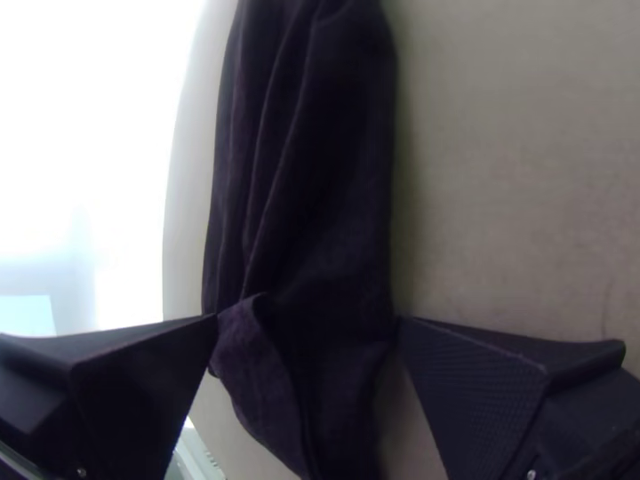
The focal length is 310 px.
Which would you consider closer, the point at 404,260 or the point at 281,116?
the point at 404,260

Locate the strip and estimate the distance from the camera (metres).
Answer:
(329, 178), 0.116 metres

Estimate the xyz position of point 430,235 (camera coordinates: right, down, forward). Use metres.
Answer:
(0.038, -0.002, 0.100)

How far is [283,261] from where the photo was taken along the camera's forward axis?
124 mm

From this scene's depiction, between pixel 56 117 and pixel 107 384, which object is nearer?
pixel 107 384

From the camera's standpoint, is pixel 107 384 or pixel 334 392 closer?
pixel 107 384

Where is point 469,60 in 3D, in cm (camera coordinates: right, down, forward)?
(5.3, -6.3, 8.4)

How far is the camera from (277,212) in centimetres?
11.9

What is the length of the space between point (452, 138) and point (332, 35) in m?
0.064

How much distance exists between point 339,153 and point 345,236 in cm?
3.2

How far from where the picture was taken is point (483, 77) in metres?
0.082

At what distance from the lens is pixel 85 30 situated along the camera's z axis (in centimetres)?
33.8

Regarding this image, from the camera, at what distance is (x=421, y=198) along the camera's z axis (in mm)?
102

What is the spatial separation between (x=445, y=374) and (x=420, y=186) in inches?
2.46

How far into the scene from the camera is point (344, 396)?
0.352ft

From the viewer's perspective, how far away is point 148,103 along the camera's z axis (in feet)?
1.516

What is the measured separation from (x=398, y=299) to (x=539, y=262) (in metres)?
0.050

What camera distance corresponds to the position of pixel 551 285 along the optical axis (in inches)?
2.73
